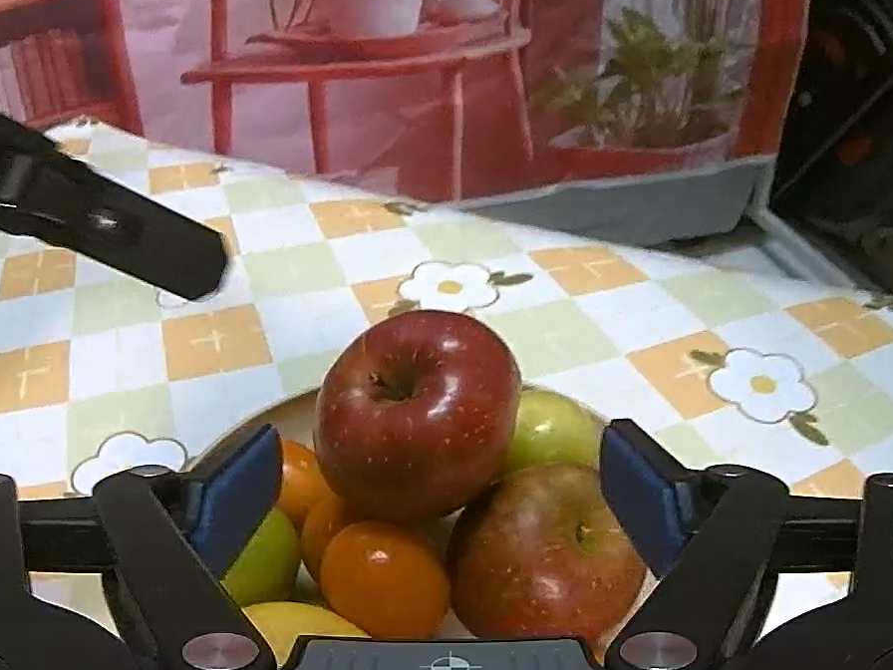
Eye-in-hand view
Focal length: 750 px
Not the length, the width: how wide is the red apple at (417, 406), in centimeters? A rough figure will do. Probably around 6 cm.
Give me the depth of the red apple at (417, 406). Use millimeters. Roughly 206 mm.
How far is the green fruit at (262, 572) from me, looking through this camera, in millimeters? About 221 mm from the camera.
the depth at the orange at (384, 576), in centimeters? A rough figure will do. Its depth is about 20 cm.
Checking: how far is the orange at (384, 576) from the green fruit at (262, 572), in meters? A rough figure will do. ~0.05 m
